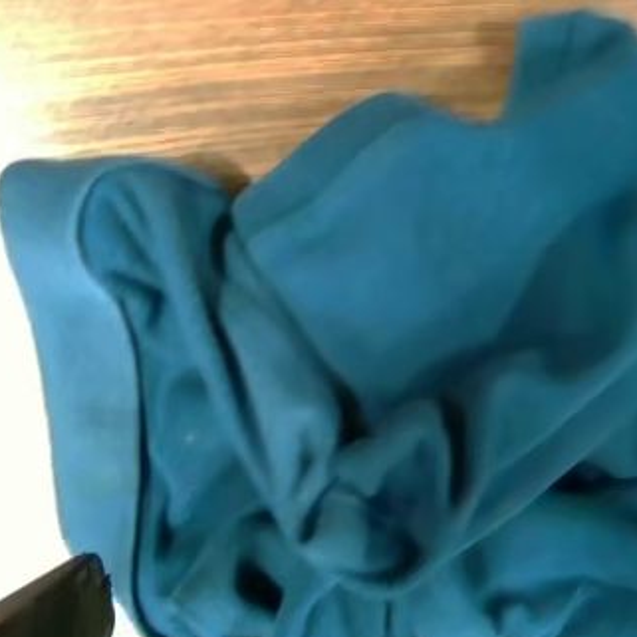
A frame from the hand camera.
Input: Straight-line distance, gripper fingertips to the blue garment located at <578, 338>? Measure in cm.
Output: 12.8 cm
